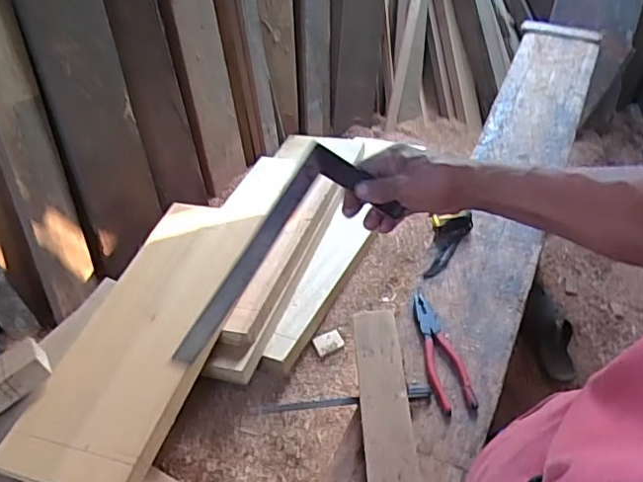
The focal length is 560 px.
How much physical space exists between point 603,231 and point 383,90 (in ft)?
4.08

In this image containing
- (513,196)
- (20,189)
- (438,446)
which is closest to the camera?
(513,196)

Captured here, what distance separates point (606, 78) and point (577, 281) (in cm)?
61.5

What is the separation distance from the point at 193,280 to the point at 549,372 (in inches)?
38.34

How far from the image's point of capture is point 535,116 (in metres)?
1.11

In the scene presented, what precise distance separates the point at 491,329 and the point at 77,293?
2.378ft

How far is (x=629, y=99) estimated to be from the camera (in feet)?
5.66

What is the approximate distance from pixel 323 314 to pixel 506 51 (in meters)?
1.27

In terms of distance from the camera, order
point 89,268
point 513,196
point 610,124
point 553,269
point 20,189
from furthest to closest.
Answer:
point 610,124
point 553,269
point 89,268
point 20,189
point 513,196

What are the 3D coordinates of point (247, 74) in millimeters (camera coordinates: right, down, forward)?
(-160, -362, 1217)

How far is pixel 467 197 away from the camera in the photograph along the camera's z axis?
0.53 m

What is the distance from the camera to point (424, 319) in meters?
0.84

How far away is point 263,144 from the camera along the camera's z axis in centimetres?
131.3

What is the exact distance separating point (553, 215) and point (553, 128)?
0.68 m

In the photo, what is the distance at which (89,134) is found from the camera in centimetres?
98.2

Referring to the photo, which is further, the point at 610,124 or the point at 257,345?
the point at 610,124

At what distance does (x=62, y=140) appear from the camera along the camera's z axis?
0.95m

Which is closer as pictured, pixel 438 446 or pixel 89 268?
pixel 438 446

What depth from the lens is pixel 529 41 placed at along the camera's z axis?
125.5 cm

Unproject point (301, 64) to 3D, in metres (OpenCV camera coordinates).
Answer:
(-0.051, -0.461, 1.457)

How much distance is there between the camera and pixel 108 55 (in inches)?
36.74

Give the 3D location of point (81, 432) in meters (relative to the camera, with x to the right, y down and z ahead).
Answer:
(-0.318, 0.254, 0.753)

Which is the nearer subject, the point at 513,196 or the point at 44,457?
the point at 513,196
